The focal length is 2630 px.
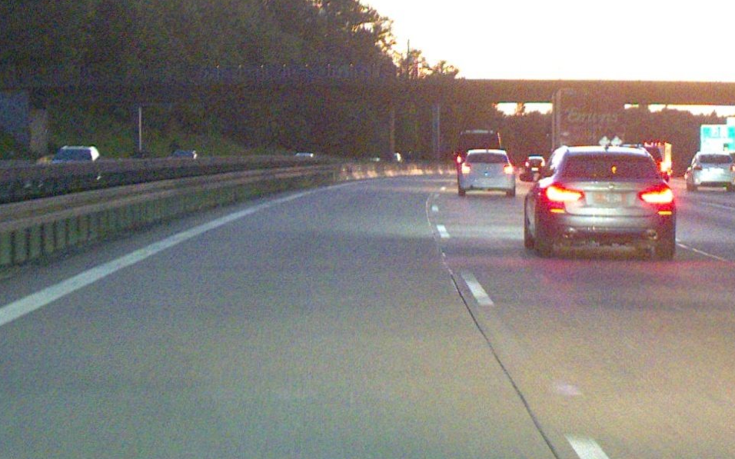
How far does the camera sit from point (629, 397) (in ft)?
50.3

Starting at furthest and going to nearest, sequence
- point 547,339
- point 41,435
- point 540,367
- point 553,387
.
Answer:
1. point 547,339
2. point 540,367
3. point 553,387
4. point 41,435

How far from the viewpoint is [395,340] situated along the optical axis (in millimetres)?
19308

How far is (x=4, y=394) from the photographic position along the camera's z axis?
49.2 ft

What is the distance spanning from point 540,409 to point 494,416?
1.40ft

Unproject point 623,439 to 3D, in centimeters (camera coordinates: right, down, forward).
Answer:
(129, 105, 1333)

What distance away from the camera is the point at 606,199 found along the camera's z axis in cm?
3308

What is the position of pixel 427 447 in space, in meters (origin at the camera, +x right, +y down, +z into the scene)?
(0.29, 1.06, 12.89)

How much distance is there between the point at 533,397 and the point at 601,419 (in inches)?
47.8

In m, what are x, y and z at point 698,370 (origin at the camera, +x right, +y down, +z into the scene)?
(2.17, 0.92, 17.33)

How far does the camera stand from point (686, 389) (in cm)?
1600

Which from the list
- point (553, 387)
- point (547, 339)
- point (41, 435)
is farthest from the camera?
point (547, 339)

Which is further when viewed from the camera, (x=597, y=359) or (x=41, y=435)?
(x=597, y=359)

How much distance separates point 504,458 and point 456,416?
1.82 metres

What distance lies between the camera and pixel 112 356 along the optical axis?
1790cm

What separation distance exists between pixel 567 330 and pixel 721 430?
695cm

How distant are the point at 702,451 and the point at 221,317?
9153 millimetres

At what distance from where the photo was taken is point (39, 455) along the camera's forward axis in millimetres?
12300

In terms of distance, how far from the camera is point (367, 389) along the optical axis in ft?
51.3

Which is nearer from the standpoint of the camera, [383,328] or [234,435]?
[234,435]

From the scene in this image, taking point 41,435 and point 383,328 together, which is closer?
point 41,435

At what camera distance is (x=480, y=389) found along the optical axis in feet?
51.6

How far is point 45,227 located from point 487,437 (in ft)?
67.6
